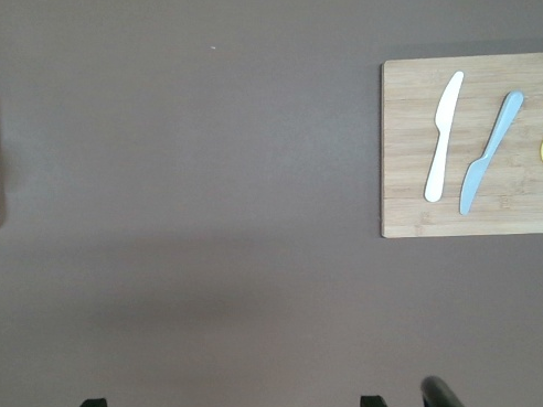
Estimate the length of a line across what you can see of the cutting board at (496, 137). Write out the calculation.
True span ≈ 23.6 cm
Endpoints: (494, 55), (500, 233)
Apparent span = sqrt((500 - 494)^2 + (233 - 55)^2) = 178 px
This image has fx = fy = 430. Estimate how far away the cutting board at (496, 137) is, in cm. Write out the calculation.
Distance from the camera = focal length * true span / apparent span = 430 * 23.6 / 178 = 57.0 cm
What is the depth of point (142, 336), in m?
0.648
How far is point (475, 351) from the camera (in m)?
0.632
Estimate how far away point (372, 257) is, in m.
0.617
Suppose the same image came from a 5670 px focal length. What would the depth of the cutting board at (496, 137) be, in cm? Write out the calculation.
Distance from the camera = focal length * true span / apparent span = 5670 * 23.6 / 178 = 751.8 cm
